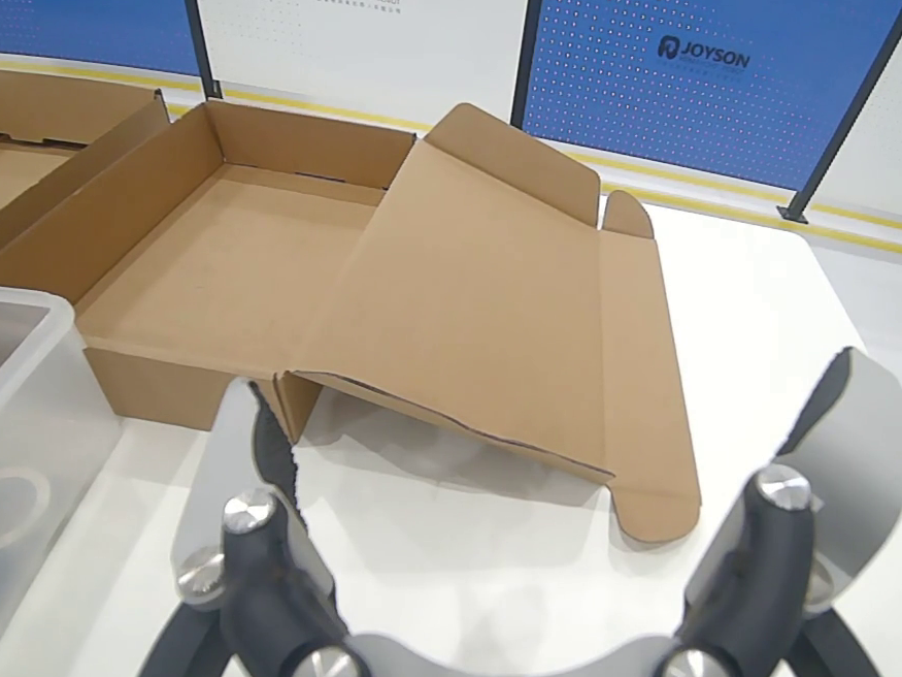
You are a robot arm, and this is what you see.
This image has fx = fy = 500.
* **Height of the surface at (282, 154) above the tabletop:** 0.9 inches
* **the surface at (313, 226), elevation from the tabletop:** 0.0 inches
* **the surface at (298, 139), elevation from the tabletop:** 1.7 inches
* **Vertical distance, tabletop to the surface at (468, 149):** 2.5 inches
